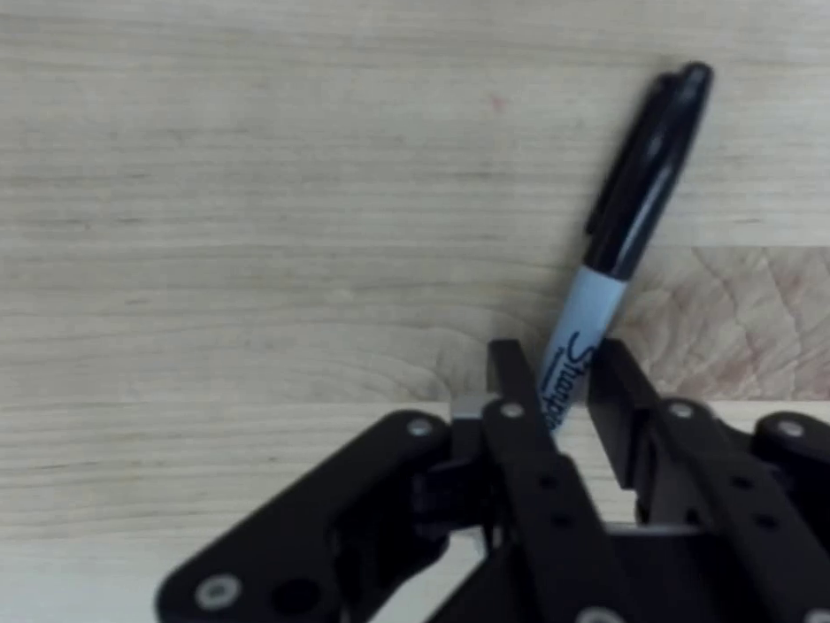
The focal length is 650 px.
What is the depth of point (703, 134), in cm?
15.5
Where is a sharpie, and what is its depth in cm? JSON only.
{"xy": [650, 160], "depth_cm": 14.8}
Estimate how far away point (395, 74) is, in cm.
15.1
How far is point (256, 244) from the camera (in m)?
0.163
